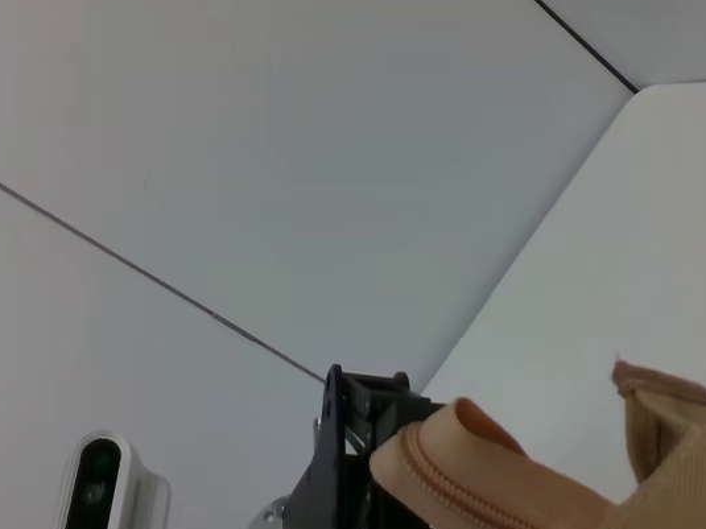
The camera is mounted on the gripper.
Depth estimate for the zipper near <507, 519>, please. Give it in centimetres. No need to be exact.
~16 centimetres
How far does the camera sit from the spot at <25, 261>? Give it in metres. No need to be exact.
~0.68 metres
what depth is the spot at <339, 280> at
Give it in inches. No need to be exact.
~29 inches
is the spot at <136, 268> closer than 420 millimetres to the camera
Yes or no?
No
